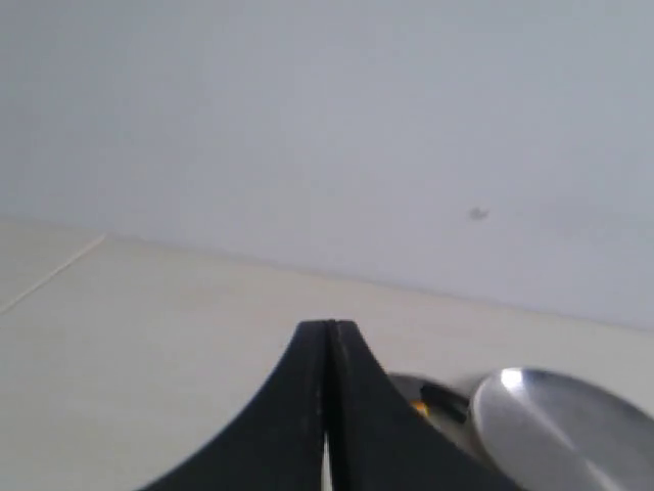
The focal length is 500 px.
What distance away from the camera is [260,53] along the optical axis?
61.0 centimetres

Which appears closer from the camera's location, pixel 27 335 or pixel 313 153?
pixel 27 335

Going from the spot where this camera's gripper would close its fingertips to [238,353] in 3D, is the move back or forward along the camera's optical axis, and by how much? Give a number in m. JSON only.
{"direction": "forward", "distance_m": 0.391}

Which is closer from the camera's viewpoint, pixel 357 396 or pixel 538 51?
pixel 357 396

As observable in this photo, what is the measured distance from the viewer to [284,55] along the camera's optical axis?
609 mm

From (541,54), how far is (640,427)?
1.316 feet

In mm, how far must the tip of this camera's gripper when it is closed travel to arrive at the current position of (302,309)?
500

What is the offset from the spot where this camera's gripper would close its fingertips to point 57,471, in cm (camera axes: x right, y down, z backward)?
(-18.8, 14.1, -23.4)

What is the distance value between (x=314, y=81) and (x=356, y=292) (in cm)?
27.9

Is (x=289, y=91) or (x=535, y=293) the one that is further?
(x=535, y=293)

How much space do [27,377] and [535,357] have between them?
0.52 metres

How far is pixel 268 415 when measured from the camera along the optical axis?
0.08 meters

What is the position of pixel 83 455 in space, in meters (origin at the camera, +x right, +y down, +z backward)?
(-0.176, 0.169, -0.369)

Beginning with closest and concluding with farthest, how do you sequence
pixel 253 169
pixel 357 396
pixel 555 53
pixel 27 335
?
pixel 357 396, pixel 27 335, pixel 555 53, pixel 253 169

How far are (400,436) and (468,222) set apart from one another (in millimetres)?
622

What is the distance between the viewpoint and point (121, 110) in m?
0.65

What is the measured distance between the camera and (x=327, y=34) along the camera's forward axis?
1.952 ft

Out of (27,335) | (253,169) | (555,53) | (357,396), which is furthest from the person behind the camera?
(253,169)

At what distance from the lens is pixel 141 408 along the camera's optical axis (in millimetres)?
421

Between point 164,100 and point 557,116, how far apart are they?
485mm

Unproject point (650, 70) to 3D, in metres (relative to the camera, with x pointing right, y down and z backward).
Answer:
(0.370, -0.174, -0.579)

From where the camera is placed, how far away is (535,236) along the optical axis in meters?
0.67

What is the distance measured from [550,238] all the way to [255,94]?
0.42 metres

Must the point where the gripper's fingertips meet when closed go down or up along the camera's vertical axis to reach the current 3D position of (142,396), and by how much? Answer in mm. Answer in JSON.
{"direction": "down", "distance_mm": 117}

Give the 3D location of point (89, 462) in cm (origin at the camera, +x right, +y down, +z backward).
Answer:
(-16.9, 17.2, -36.4)

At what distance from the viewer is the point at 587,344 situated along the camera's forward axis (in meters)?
0.64

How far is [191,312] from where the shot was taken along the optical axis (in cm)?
56.9
